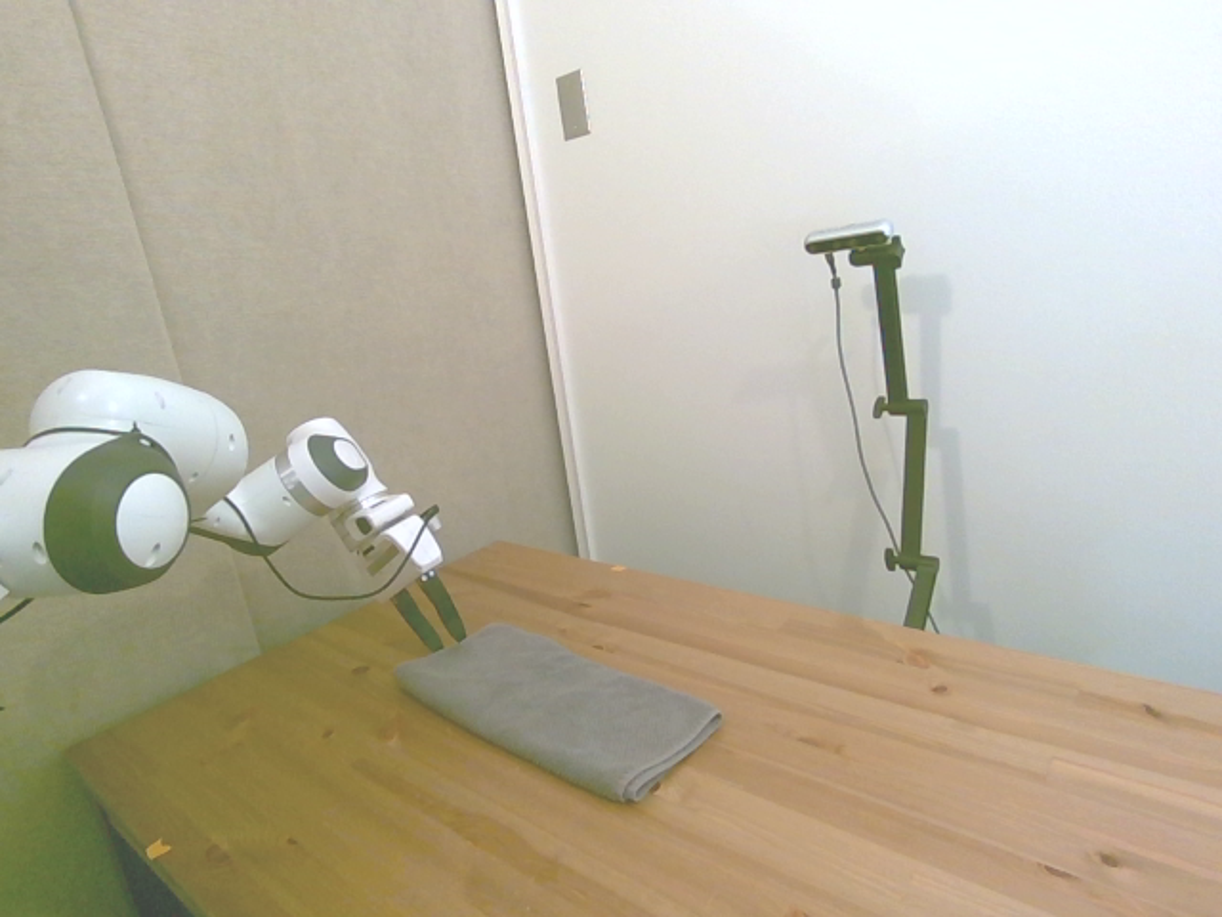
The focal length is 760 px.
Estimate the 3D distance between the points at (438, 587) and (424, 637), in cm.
11.1
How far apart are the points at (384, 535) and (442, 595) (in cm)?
10.8
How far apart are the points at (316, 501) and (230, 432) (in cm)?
21.6
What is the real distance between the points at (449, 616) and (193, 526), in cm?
32.4
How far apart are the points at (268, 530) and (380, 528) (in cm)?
13.0
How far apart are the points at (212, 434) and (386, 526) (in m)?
0.30
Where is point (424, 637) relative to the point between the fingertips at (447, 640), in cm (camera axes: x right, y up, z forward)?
-3.7, -0.1, 2.5
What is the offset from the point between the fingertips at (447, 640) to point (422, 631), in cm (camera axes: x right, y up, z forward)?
-4.0, 0.7, 2.7
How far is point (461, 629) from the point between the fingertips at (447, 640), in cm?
4.9
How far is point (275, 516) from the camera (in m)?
0.90
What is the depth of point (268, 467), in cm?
91.2
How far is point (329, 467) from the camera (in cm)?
90.4
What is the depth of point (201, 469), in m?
0.68
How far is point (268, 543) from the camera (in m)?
0.92
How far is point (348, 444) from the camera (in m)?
0.96
